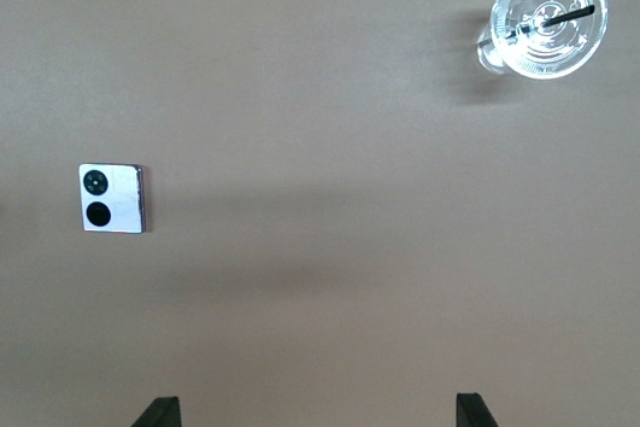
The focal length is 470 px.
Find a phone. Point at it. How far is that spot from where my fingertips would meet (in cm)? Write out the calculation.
Where the fingertips would meet: pixel (319, 402), depth ≈ 16.4 cm
Phone: pixel (110, 187), depth ≈ 57.3 cm
Forward = object depth - fingertip depth = 57.3 - 16.4 = 40.9 cm
Right of the fingertips ≈ -28.5 cm
Down from the fingertips ≈ -11.5 cm
Total distance = √(forward² + right² + down²) = √(40.9² + (-28.5)² + (-11.5)²) = 51.2 cm
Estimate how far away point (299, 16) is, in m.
0.536
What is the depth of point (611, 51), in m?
0.529
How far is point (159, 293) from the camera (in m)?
0.620
